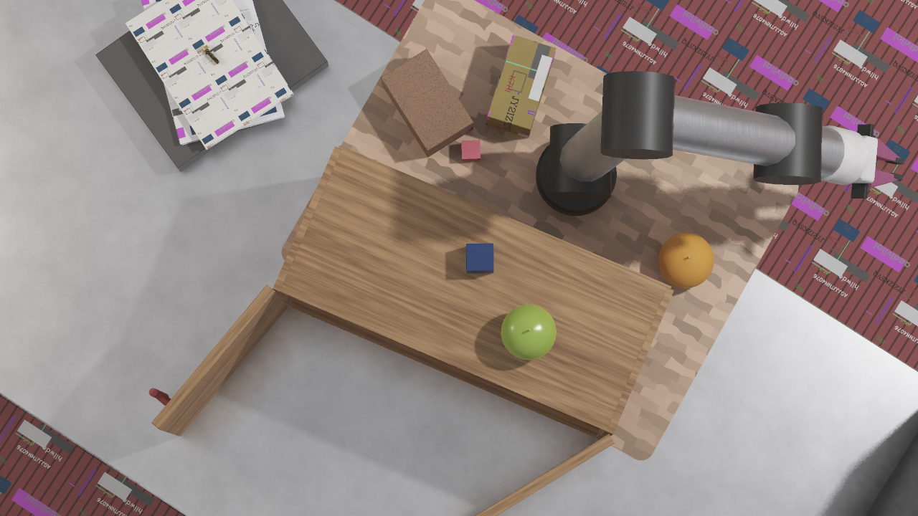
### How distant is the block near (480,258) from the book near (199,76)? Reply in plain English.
Looks like 0.52 m.

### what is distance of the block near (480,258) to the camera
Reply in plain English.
3.23 m or so.

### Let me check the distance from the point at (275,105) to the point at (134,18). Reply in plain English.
Somewhere around 0.23 m.

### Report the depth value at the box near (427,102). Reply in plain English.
Its depth is about 3.48 m.

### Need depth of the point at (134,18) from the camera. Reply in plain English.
Close to 3.50 m.

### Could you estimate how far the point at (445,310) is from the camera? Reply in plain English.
Roughly 3.26 m from the viewpoint.

